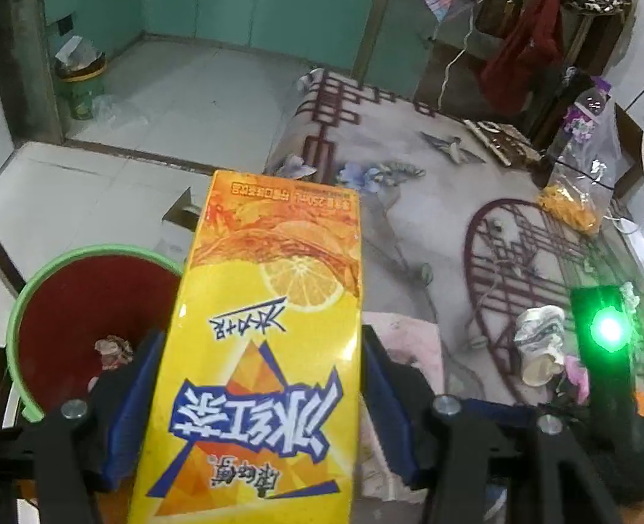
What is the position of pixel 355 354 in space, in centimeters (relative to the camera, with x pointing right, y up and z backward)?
(1.0, -2.6, -10.5)

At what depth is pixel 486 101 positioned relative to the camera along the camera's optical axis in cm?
109.5

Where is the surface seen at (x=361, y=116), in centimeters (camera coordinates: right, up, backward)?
(7.0, 23.7, -58.4)

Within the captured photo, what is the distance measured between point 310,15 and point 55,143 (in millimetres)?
1766

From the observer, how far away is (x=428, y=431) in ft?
0.252

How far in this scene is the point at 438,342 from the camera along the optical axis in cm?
33.6

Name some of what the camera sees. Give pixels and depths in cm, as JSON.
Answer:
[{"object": "bench", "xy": [417, 186], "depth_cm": 50.5}, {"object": "red bin", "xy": [64, 320], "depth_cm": 40.9}]

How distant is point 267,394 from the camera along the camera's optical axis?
93 mm

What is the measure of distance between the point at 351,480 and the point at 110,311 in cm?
49.1

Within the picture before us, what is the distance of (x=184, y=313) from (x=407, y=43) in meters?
1.216

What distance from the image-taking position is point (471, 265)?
43.8 cm

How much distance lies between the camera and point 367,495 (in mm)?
251

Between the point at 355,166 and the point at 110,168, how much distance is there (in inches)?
50.70

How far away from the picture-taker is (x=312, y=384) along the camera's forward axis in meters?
0.097

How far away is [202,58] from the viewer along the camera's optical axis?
2125mm

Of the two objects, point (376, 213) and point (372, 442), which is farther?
point (376, 213)

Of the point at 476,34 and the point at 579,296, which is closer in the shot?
the point at 579,296

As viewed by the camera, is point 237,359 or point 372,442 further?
point 372,442
